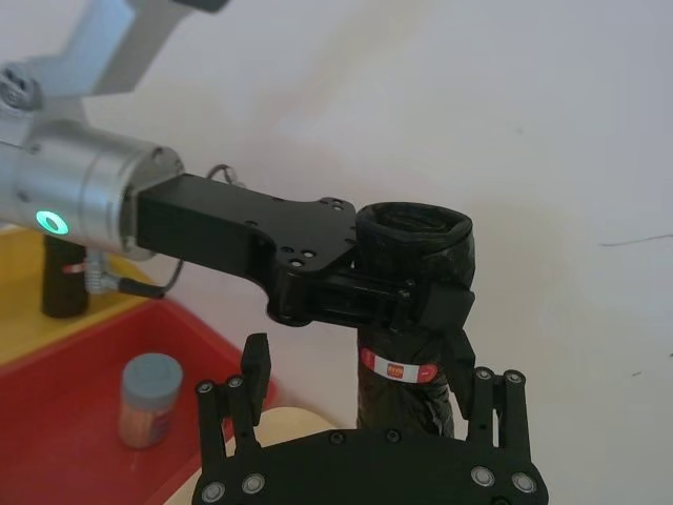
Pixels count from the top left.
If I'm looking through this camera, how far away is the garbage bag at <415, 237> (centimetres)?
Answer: 15.7
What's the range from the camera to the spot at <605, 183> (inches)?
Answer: 9.8
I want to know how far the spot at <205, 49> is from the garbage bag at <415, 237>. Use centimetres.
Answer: 31.3
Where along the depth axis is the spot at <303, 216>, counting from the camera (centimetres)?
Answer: 19.2
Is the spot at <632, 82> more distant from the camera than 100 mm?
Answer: yes
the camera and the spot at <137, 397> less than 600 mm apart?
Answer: yes
